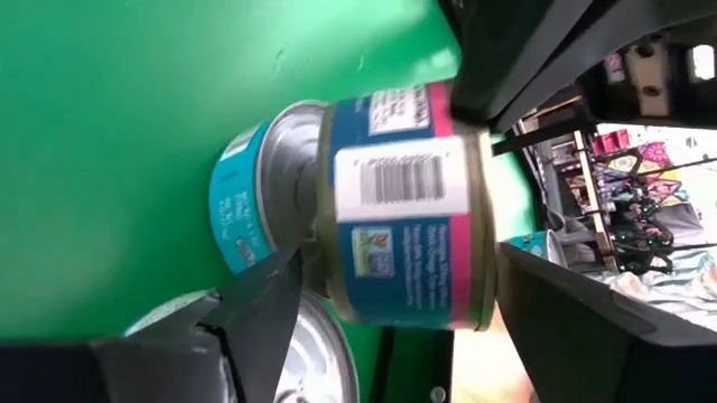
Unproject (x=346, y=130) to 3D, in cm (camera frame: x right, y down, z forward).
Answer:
(-0.3, -1.9, 9.9)

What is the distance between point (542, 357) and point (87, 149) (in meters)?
0.132

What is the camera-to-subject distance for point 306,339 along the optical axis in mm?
116

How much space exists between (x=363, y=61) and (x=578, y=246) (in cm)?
324.9

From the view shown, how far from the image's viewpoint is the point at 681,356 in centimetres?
5.0

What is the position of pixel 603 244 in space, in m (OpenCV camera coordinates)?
(1.772, 0.316, 2.601)

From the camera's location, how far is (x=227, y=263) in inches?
5.25

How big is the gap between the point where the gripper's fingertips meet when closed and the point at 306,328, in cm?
3.6

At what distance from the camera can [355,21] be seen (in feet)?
0.864

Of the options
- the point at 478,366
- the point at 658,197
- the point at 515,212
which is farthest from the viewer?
the point at 658,197

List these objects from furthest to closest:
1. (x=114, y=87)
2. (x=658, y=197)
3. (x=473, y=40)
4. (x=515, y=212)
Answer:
1. (x=658, y=197)
2. (x=515, y=212)
3. (x=114, y=87)
4. (x=473, y=40)

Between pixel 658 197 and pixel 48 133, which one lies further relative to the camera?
pixel 658 197

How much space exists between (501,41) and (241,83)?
11.6 cm

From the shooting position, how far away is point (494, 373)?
20.0 cm

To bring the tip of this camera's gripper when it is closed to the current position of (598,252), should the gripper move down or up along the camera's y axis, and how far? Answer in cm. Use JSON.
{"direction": "down", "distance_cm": 39.3}

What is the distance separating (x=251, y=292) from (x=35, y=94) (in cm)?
8.5

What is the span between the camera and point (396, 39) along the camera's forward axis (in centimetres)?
31.9

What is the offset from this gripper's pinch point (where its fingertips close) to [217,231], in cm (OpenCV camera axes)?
(-6.0, -0.8, 2.1)

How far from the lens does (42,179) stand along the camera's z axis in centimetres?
9.5

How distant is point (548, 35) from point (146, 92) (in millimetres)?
123

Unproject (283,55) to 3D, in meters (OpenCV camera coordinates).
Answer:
(-0.038, -0.076, 0.189)

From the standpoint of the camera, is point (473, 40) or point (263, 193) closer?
point (473, 40)

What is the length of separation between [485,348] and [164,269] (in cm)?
17.0

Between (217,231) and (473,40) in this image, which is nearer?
(473,40)

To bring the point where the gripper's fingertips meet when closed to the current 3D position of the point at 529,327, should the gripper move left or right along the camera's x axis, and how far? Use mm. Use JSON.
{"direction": "right", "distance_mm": 30}

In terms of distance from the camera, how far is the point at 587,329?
0.218 feet

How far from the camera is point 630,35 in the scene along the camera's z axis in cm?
8.3
